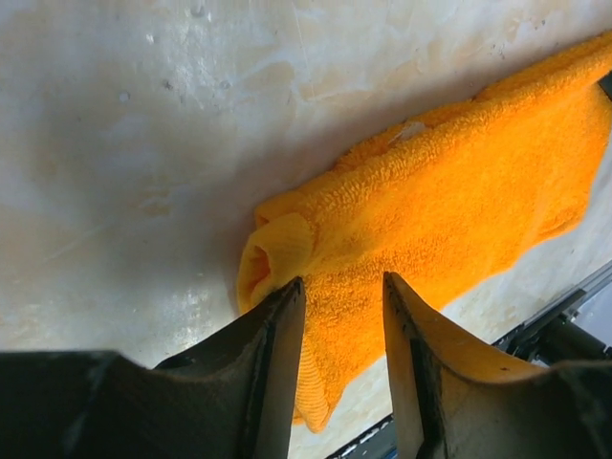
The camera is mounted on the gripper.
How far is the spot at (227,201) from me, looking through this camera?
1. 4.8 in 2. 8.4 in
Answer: 1
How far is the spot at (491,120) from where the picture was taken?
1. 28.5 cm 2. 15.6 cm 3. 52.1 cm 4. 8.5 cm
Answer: 2
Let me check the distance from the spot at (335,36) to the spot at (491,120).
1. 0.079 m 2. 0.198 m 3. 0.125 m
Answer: 1
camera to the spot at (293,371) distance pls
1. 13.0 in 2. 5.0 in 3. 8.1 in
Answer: 2
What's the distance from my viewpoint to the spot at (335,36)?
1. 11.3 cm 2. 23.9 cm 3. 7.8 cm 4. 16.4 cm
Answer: 1
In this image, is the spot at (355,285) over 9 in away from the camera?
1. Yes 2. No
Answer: 2
